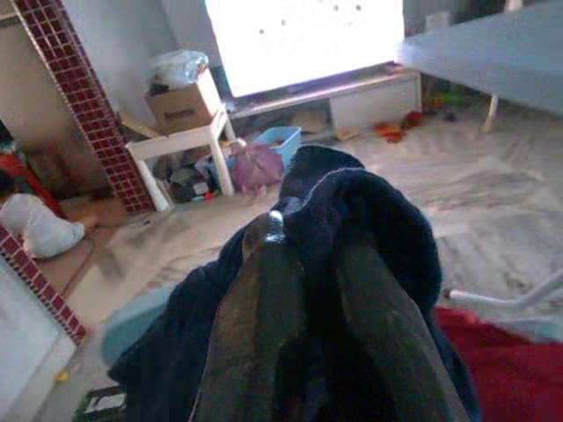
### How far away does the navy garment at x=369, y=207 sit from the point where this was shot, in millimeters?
81

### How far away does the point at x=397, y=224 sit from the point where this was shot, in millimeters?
83

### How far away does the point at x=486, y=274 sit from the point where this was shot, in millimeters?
1073

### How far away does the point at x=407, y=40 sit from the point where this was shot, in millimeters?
745

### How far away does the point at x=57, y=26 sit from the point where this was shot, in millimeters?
1539

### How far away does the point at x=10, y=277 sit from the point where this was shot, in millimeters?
1052

